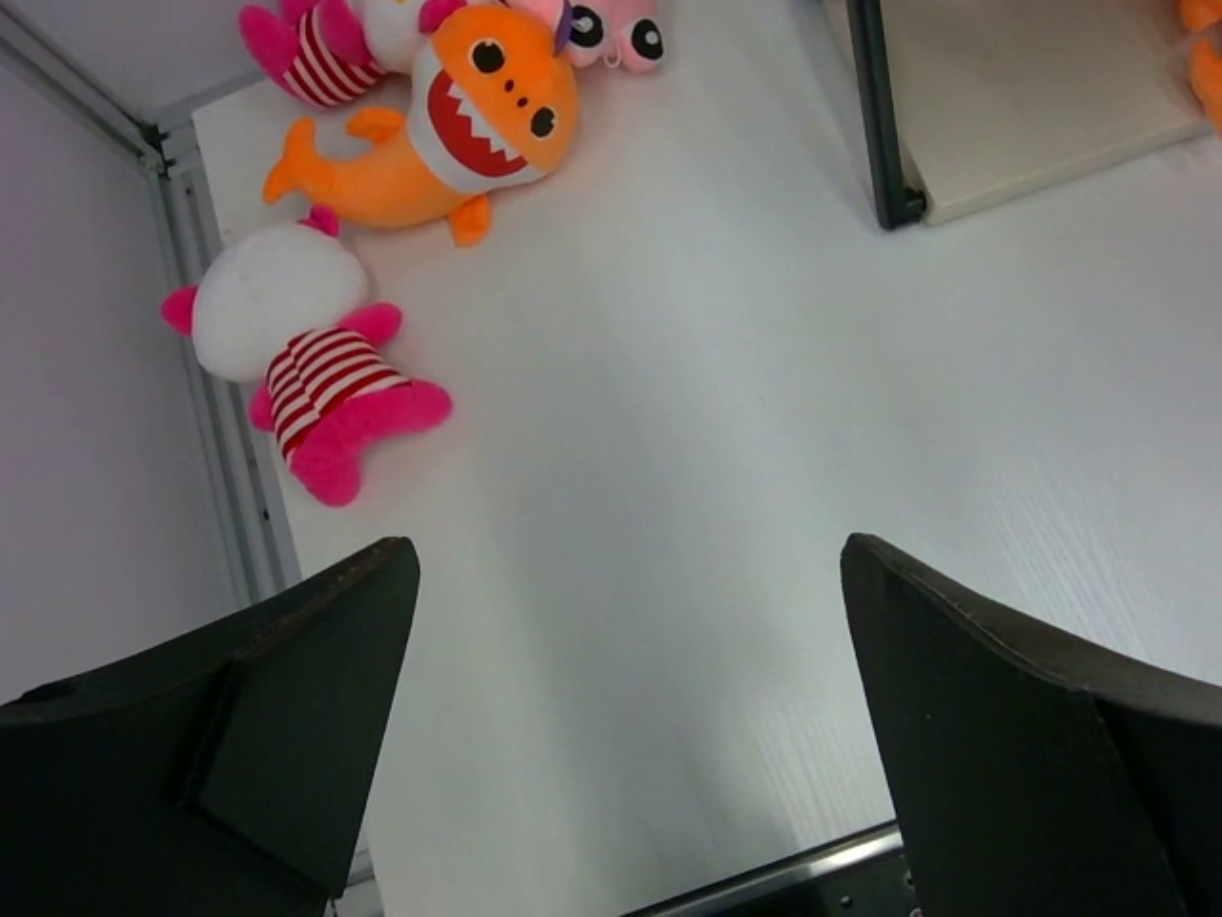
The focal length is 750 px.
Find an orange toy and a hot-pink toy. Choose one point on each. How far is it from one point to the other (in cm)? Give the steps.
Orange toy: pixel (489, 123), depth ≈ 49.6 cm
Hot-pink toy: pixel (277, 316), depth ≈ 49.7 cm
Gap across the image ≈ 19.2 cm
Depth gap = 49.7 − 49.6 = 0.1 cm
Total distance = √(gap across the image² + depth gap²) = √(19.2² + 0.1²) = 19.2 cm
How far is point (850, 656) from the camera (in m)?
0.466
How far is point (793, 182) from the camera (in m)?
0.543
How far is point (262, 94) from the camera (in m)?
0.632
